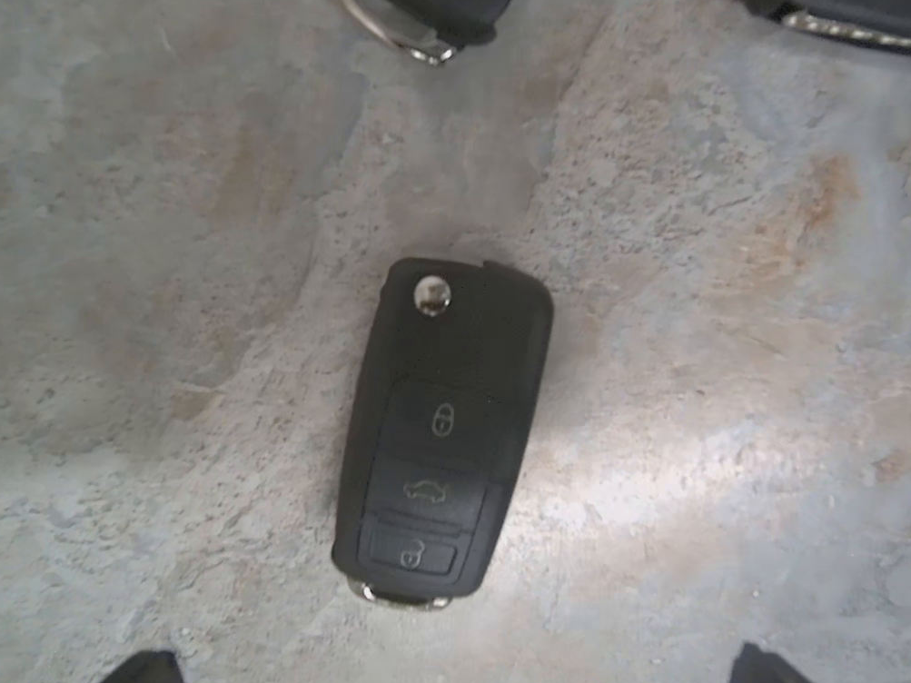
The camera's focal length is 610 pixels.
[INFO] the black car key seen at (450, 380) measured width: 3.1 centimetres
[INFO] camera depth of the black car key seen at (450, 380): 10.8 centimetres
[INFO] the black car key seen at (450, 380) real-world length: 6.5 centimetres
